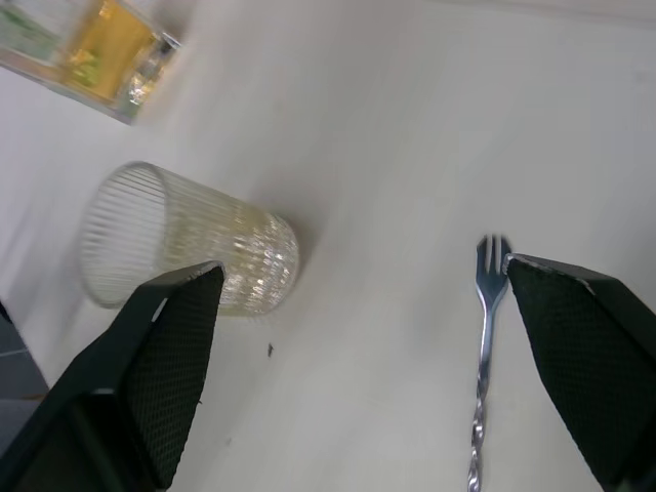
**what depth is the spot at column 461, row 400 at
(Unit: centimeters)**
17.9 cm

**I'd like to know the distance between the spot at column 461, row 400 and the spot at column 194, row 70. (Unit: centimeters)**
32.4 cm

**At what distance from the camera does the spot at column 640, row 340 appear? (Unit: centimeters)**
6.2 cm

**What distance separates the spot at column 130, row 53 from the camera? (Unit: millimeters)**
335 mm

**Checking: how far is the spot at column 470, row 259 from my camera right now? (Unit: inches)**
7.5 in

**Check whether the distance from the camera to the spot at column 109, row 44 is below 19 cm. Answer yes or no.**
No

